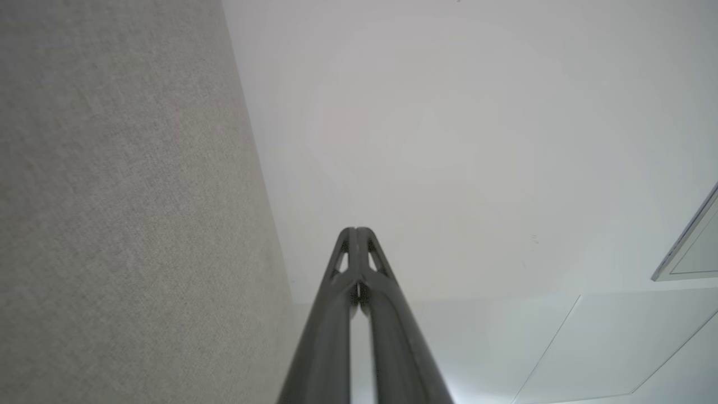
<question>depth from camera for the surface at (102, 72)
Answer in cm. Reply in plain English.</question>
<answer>Estimated at 15cm.</answer>
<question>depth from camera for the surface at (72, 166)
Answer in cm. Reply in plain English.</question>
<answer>Estimated at 14cm.</answer>
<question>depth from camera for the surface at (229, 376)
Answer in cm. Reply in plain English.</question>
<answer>Estimated at 28cm.</answer>
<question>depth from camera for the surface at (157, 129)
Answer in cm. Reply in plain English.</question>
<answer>Estimated at 20cm.</answer>
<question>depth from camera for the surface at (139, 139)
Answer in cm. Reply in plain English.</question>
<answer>Estimated at 18cm.</answer>
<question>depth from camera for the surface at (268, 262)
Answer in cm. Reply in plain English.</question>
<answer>Estimated at 42cm.</answer>
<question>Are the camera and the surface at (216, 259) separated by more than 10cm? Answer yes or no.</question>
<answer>yes</answer>
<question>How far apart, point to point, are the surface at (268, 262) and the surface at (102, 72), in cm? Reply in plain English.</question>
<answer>My estimate is 32cm.</answer>
